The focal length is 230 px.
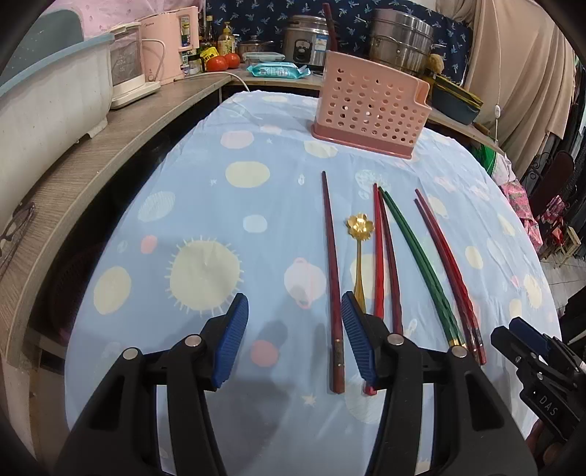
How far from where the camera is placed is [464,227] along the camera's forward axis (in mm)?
244

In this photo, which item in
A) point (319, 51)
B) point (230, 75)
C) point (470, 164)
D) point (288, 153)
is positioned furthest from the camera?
point (319, 51)

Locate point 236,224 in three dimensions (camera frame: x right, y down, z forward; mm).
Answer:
(-53, -12, 204)

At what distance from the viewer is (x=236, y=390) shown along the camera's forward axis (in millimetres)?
118

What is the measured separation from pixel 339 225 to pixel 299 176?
8.2cm

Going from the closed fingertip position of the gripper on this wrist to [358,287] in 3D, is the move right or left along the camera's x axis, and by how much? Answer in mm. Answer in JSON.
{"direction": "right", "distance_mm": 53}

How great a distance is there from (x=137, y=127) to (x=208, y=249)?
0.24 metres

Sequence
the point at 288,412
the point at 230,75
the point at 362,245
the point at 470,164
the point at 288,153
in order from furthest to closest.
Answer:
the point at 230,75, the point at 470,164, the point at 288,153, the point at 362,245, the point at 288,412

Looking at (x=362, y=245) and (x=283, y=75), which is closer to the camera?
(x=362, y=245)

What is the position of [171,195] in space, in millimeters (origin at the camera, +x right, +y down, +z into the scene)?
(-135, -46, 220)

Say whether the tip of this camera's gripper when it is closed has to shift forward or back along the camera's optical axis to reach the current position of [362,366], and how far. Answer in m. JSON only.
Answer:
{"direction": "back", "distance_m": 0.054}

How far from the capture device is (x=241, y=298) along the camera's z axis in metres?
0.11

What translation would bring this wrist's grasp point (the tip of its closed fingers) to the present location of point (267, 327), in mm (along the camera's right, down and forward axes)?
(-18, 29, 19)

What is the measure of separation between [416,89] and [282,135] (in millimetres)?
223

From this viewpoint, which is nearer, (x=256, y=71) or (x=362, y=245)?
(x=362, y=245)

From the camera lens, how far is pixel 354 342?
92 mm

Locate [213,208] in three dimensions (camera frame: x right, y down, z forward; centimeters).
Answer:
(-8.0, -2.9, 21.3)

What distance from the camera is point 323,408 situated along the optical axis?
0.12 metres

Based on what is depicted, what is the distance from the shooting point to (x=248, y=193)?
23.2 cm

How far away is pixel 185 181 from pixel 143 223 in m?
0.07

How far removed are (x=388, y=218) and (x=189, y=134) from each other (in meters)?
0.32

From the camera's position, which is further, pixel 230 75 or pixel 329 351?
pixel 230 75

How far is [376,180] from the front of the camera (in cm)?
27.4

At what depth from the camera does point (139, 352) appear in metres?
0.06

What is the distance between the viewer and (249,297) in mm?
162

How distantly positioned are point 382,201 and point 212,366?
0.801ft

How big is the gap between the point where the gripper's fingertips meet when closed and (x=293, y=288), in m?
0.04
